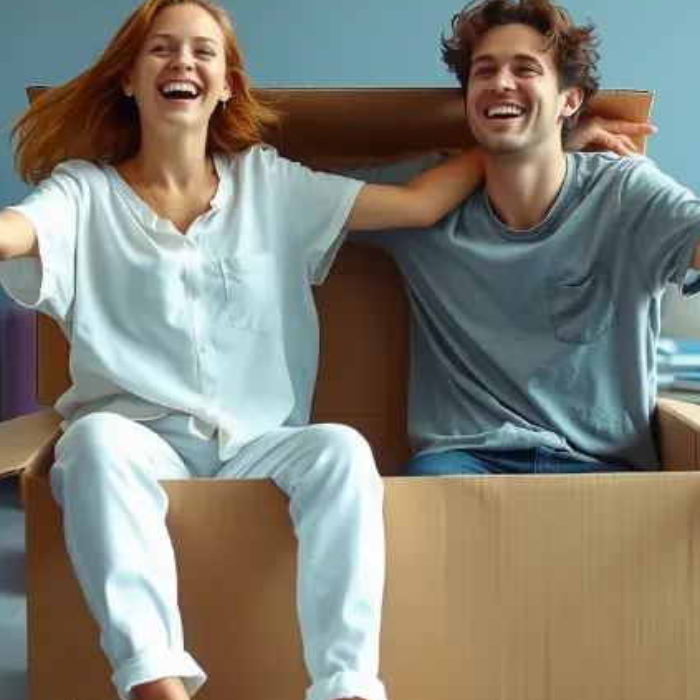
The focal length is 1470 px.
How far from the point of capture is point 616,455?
1.49m

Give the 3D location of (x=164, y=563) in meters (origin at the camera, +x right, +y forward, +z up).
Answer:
(-0.15, 1.17, -0.17)

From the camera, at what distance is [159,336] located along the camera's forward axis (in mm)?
1409

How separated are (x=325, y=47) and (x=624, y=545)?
1407mm

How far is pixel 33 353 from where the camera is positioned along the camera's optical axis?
2.68 meters

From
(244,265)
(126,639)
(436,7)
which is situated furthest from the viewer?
(436,7)

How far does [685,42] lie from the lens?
9.36ft

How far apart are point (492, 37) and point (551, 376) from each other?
1.15ft

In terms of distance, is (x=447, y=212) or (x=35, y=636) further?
(x=447, y=212)

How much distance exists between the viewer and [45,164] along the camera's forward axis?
1.51 metres

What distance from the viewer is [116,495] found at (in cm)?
117

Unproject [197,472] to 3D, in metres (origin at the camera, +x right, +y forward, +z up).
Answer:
(-0.14, 1.37, -0.11)

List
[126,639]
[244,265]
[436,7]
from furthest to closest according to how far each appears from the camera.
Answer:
1. [436,7]
2. [244,265]
3. [126,639]

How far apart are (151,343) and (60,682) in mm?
338

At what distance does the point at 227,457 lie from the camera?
1349mm

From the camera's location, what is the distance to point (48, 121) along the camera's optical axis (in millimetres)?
1488

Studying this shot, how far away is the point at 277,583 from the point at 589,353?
0.46 metres

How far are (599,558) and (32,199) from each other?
0.61 meters

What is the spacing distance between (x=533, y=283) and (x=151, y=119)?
420mm

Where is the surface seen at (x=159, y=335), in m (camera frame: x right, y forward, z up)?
(-0.18, 1.41, 0.01)

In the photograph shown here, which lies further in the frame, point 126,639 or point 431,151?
point 431,151

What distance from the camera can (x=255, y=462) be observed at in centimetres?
132

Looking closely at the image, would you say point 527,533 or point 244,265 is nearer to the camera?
point 527,533
